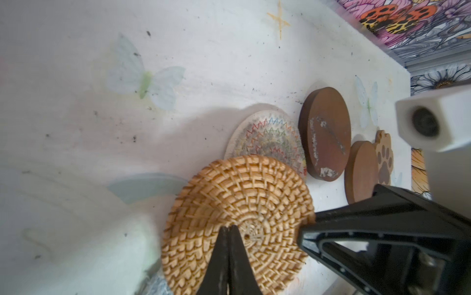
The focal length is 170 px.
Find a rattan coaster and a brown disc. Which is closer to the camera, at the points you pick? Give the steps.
Rattan coaster: pixel (247, 192), depth ≈ 10.5 cm
Brown disc: pixel (324, 118), depth ≈ 19.8 cm
Depths: 10.5 < 19.8
Answer: rattan coaster
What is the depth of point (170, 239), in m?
0.097
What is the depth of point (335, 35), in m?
0.237
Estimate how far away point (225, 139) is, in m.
0.134
